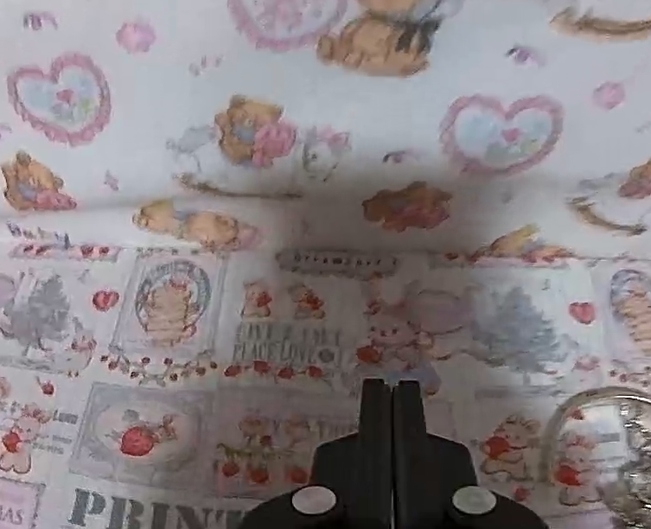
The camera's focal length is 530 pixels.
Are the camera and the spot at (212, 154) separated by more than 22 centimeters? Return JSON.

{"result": false}

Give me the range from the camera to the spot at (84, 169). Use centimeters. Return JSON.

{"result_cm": 16.0}

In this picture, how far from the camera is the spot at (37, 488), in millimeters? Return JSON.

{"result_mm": 134}

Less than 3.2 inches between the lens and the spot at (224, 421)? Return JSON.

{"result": false}

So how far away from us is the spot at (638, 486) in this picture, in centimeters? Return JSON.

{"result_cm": 13.6}

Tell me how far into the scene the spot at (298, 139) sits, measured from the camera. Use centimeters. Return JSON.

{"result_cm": 15.1}

